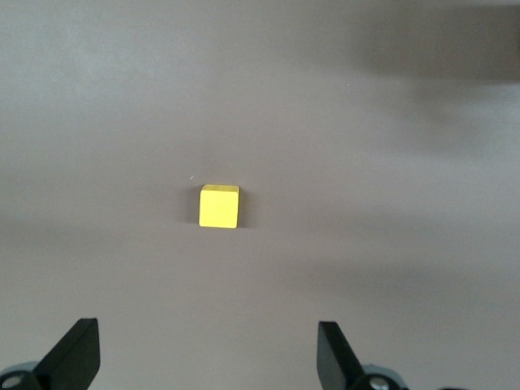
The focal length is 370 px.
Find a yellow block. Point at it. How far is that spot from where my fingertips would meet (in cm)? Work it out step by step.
Where the fingertips would meet: pixel (211, 330), depth: about 16.4 cm
Yellow block: pixel (218, 198), depth: about 48.5 cm
Forward = object depth - fingertip depth = 48.5 - 16.4 = 32.1 cm
Right of the fingertips: about -1.3 cm
Down from the fingertips: about -5.5 cm
Distance = sqrt(forward^2 + right^2 + down^2) = sqrt(32.1^2 + (-1.3)^2 + (-5.5)^2) = 32.6 cm
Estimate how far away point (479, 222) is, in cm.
53.0
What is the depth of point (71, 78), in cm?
51.0
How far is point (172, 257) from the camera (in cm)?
55.7
